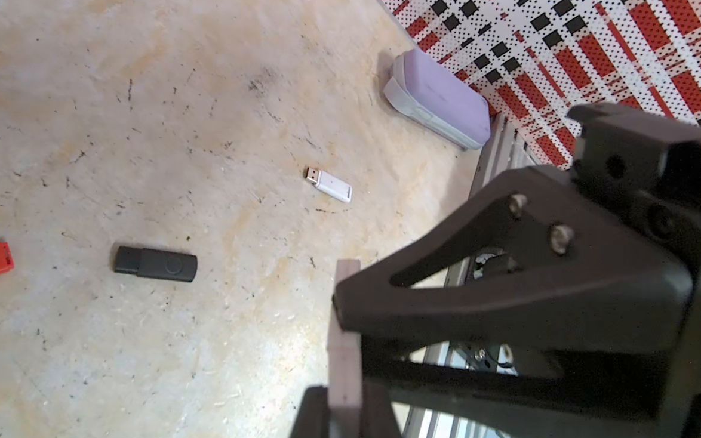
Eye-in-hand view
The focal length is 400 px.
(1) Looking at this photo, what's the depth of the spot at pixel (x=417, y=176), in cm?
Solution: About 50.6 cm.
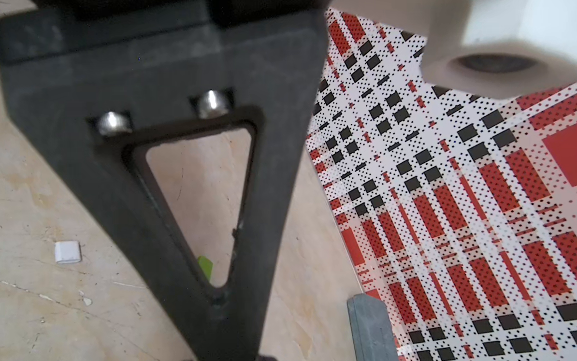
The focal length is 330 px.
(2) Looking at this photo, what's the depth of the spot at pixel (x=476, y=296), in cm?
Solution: About 55.4 cm.
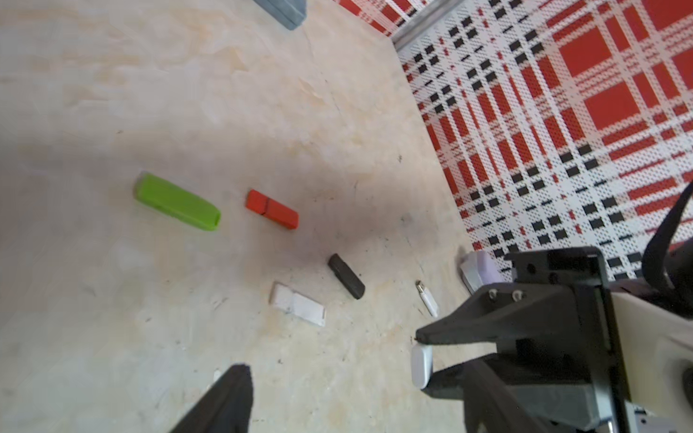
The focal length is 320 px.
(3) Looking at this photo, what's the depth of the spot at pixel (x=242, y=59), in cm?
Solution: About 34.5 cm.
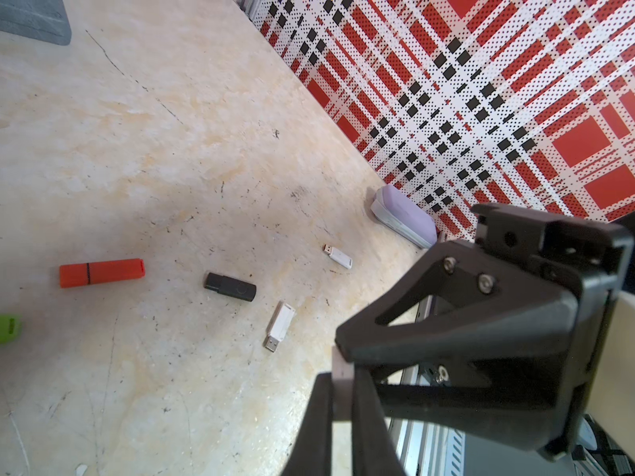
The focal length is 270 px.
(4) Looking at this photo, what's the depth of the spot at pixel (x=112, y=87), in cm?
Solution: About 34.2 cm.
